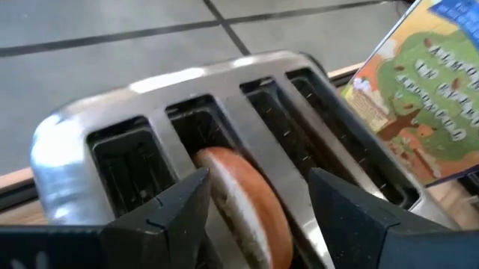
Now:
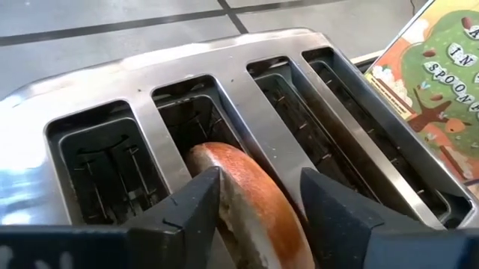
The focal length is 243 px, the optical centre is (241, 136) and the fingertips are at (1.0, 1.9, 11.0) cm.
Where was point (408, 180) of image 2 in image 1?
[372, 177]
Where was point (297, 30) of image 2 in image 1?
[282, 52]
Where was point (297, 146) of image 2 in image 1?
[280, 149]
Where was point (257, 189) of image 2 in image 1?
[250, 184]
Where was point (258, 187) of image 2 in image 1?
[251, 183]
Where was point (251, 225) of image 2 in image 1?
[246, 213]
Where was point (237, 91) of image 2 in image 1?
[232, 107]
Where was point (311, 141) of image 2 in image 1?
[294, 146]
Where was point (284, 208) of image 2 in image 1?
[272, 201]
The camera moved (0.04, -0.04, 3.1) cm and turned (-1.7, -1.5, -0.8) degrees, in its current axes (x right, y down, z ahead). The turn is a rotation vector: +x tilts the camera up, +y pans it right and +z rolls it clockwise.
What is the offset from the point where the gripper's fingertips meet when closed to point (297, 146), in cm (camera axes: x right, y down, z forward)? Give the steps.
In image 1: (280, 149)
Lens distortion: small
Without the rotation = (280, 149) rotated by (1.7, 1.5, 0.8) degrees = (286, 142)
Parallax in x = 286 - 297 = -11 px
Pixels from centre = 286 - 241 = 45 px
Depth = (focal length * move right - pixels from centre * move ahead) / parallax = (243 * 0.04 - 45 * 3.1) / (-11) = (9.72 - 139.5) / (-11) = -129.78 / (-11) = 11.8 cm
Right of the camera = (x - centre x) * depth / focal length = (297 - 241) * 11.8 / 243 = 2.7 cm
Down from the camera = (y - centre y) * depth / focal length = (146 - 136) * 11.8 / 243 = 0.5 cm
Offset = (right, down, depth) - fingertips = (2.7, 0.5, 11.8) - (1.0, 1.9, 11.0) = (1.7, -1.4, 0.8) cm
Between the fingers? maybe
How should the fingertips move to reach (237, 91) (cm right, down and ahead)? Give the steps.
In image 1: (232, 107)
Lens distortion: small
Without the rotation = (232, 107) rotated by (1.7, 1.5, 0.8) degrees = (239, 100)
Parallax in y = 100 - 91 = 9 px, too small to triangulate
Depth: about 13.1 cm
Right of the camera = (x - centre x) * depth / focal length = (237 - 241) * 13.1 / 243 = -0.2 cm
Down from the camera = (y - centre y) * depth / focal length = (91 - 136) * 13.1 / 243 = -2.4 cm
Offset = (right, down, depth) - fingertips = (-0.2, -2.4, 13.1) - (1.0, 1.9, 11.0) = (-1.2, -4.3, 2.1) cm
Between the fingers? no
